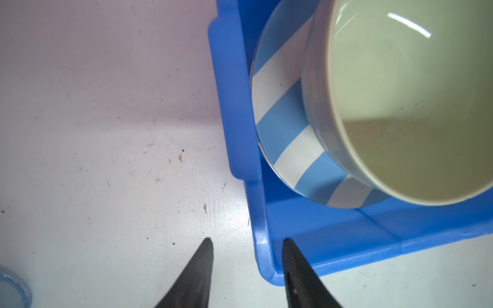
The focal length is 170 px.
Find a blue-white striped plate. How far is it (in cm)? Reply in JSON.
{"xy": [300, 163], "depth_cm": 15.9}
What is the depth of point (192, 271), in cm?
6.9
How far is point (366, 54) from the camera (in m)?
0.139
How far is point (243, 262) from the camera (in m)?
0.224
